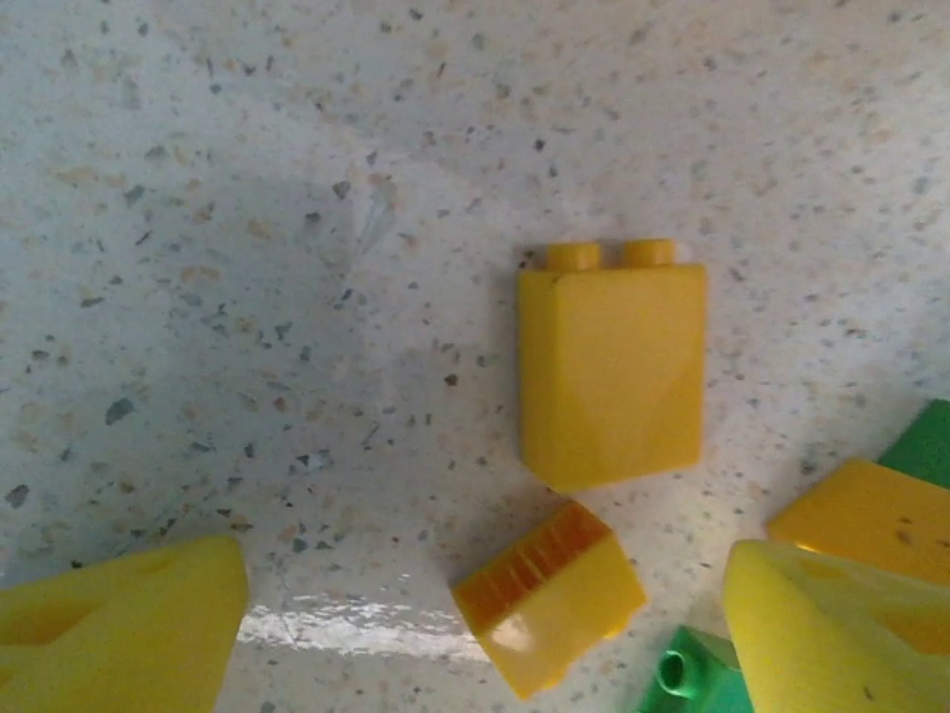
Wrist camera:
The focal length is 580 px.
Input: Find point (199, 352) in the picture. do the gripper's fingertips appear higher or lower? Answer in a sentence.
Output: The gripper's fingertips are lower in the picture.
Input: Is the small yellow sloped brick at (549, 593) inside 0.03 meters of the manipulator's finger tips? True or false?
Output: True
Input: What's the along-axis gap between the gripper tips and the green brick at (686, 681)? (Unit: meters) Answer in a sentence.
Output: Along the tool axis, the green brick at (686, 681) sits beyond the tool tip by 0.013 meters.
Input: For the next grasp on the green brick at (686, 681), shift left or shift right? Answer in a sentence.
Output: Relative to the gripper, the green brick at (686, 681) is on the right.
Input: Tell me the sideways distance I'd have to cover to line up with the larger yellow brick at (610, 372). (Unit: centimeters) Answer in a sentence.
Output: The lateral move that lines the hand up with the larger yellow brick at (610, 372) is 2.2 centimeters to the right.
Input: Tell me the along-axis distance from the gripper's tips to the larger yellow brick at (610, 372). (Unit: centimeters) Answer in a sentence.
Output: Looking down the gripper's axis, the fingertips are behind the larger yellow brick at (610, 372) by 2.1 centimeters.
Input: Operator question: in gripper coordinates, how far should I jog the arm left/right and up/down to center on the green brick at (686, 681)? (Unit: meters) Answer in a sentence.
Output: To center the green brick at (686, 681) on the tool axis, the gripper moves 0.045 meters to the right and 0.048 meters down.
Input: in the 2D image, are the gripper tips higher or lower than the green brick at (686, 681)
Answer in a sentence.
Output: In the 2D image, the gripper tips appear higher than the green brick at (686, 681).
